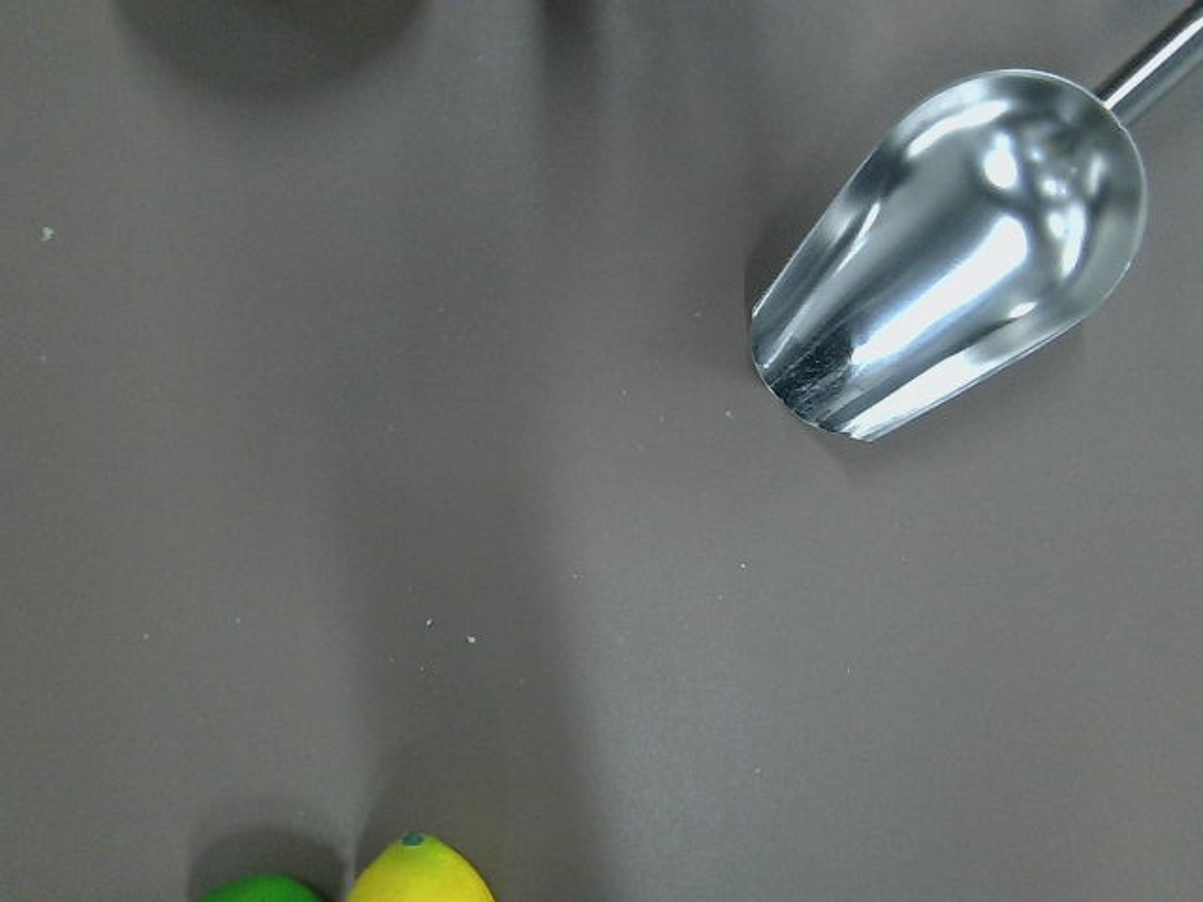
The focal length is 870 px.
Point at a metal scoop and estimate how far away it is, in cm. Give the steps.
Position in the image: (987, 224)
Opposite edges: (928, 100), (1065, 329)
Span in the image = √((1065 − 928)² + (329 − 100)²) = 267 px
Real span ≈ 9.9 cm
Distance from the camera = focal length × real span / span in the image = 870 × 9.9 / 267 = 32.3 cm
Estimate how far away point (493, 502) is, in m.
0.36
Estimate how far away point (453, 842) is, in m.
0.37
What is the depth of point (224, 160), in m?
0.36
